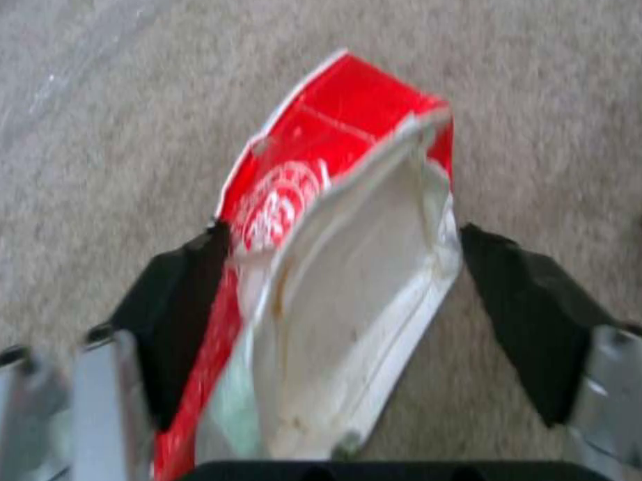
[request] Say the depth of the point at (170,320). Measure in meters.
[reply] 0.087 m.
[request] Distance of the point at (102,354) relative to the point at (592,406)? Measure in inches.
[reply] 4.3 in.
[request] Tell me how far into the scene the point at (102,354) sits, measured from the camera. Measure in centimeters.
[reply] 7.1 cm.
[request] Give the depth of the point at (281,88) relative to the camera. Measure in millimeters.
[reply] 200 mm.
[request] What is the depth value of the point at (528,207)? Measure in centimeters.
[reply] 14.6 cm.
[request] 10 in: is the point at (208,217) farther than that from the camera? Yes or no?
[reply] No.
